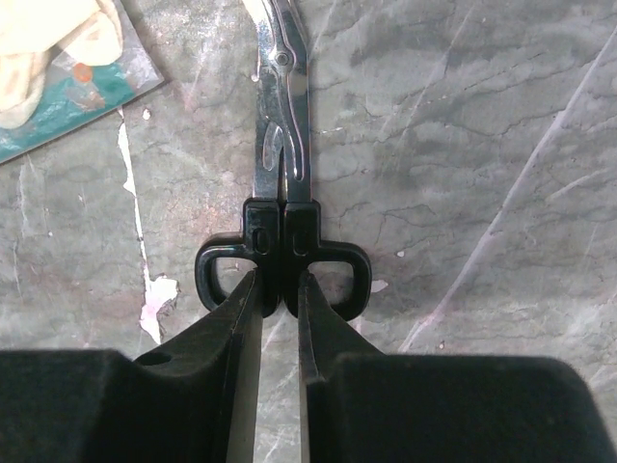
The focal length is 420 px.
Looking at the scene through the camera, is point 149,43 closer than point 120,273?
Yes

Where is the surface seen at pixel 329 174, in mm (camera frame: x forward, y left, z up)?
(136, -7, 19)

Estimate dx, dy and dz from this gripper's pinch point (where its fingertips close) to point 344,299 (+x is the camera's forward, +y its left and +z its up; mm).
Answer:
(6, -23, -7)

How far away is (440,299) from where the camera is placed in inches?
6.06

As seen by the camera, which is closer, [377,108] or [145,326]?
[377,108]

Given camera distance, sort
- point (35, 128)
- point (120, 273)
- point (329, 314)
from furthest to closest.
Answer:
point (120, 273) > point (35, 128) > point (329, 314)

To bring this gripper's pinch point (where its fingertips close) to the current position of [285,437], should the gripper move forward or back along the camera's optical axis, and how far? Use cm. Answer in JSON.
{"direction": "forward", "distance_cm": 3.7}

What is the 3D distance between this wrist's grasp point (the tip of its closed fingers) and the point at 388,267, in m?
0.038

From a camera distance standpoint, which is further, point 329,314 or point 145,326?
point 145,326

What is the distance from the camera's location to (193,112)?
12.8 centimetres

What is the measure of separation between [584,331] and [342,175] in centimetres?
11.0

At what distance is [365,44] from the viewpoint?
0.392 feet

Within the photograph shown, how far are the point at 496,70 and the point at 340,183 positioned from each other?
56 mm

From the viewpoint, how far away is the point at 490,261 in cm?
14.7

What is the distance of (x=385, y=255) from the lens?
5.80 inches

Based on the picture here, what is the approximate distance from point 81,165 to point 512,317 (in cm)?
16.2

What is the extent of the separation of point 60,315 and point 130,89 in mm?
97

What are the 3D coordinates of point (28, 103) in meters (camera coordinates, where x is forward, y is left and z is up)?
(0.121, 0.083, 0.038)

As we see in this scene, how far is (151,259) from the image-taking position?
0.493ft

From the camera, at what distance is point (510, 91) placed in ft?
0.407

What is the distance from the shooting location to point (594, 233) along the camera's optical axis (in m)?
0.142

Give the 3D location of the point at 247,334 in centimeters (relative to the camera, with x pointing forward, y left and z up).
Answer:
(9.2, 1.4, -2.3)

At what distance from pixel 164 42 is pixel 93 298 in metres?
0.098

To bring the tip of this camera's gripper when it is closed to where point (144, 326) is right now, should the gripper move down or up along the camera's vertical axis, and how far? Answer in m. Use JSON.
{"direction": "down", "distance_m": 0.019}

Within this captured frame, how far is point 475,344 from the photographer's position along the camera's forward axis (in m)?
0.162

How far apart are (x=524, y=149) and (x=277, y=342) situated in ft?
0.363

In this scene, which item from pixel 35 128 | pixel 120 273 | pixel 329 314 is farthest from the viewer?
pixel 120 273
